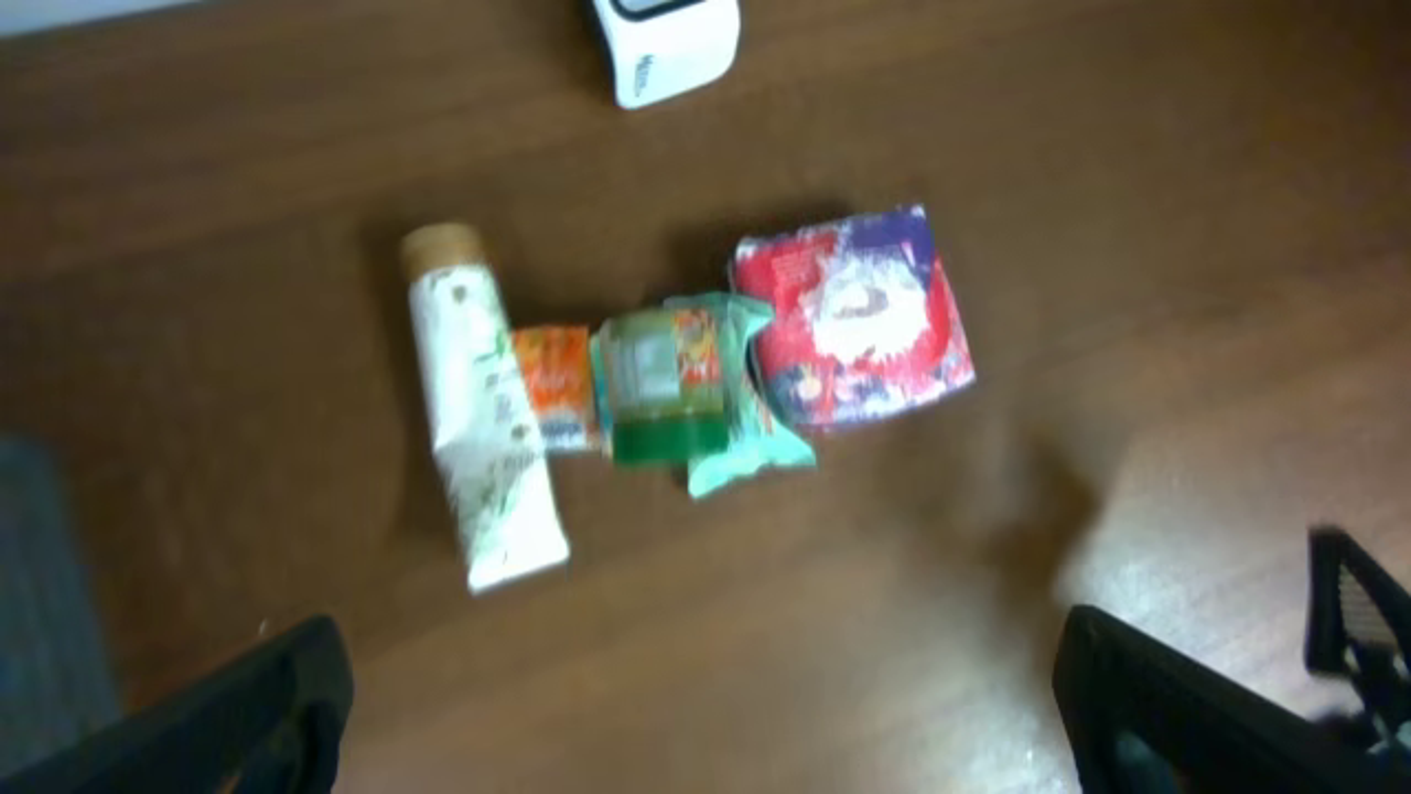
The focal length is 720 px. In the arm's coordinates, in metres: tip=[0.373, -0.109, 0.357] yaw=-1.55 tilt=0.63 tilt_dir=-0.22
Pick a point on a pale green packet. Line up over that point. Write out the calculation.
Pale green packet: at (766, 444)
Going straight down, the gripper lands at: (605, 537)
Error right in the image ≈ 0.093 m
Error up in the image ≈ 0.058 m
Image right, in the arm's axes = (cos(yaw), sin(yaw)) = (cos(-1.55), sin(-1.55)) = (0.021, -1.000)
Image up, in the arm's axes = (-sin(yaw), cos(yaw)) = (1.000, 0.021)
Move = error right × image right + error up × image up = 0.093 × (0.021, -1.000) + 0.058 × (1.000, 0.021) = (0.060, -0.092) m
Goal = tip + move = (0.373, -0.109) + (0.060, -0.092) = (0.433, -0.201) m
Distance to move = √(0.060² + (-0.092)²) = 0.110 m
Lined up before the move (within 0.02 m)? 0.110 ≥ 0.02, so no
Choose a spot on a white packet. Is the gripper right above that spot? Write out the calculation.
White packet: at (488, 442)
Going straight down, the gripper lands at: (605, 537)
Error right in the image ≈ -0.071 m
Error up in the image ≈ 0.055 m
Image right, in the arm's axes = (cos(yaw), sin(yaw)) = (cos(-1.55), sin(-1.55)) = (0.021, -1.000)
Image up, in the arm's axes = (-sin(yaw), cos(yaw)) = (1.000, 0.021)
Move = error right × image right + error up × image up = -0.071 × (0.021, -1.000) + 0.055 × (1.000, 0.021) = (0.054, 0.072) m
Goal = tip + move = (0.373, -0.109) + (0.054, 0.072) = (0.427, -0.037) m
Distance to move = √(0.054² + 0.072²) = 0.090 m
Lined up (within 0.02 m)? 0.090 ≥ 0.02, so no
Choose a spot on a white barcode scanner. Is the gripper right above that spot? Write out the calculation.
White barcode scanner: at (673, 36)
Going straight down, the gripper lands at: (605, 537)
Error right in the image ≈ 0.029 m
Error up in the image ≈ 0.308 m
Image right, in the arm's axes = (cos(yaw), sin(yaw)) = (cos(-1.55), sin(-1.55)) = (0.021, -1.000)
Image up, in the arm's axes = (-sin(yaw), cos(yaw)) = (1.000, 0.021)
Move = error right × image right + error up × image up = 0.029 × (0.021, -1.000) + 0.308 × (1.000, 0.021) = (0.309, -0.023) m
Goal = tip + move = (0.373, -0.109) + (0.309, -0.023) = (0.682, -0.132) m
Distance to move = √(0.309² + (-0.023)²) = 0.310 m
Lined up (within 0.02 m)? 0.310 ≥ 0.02, so no
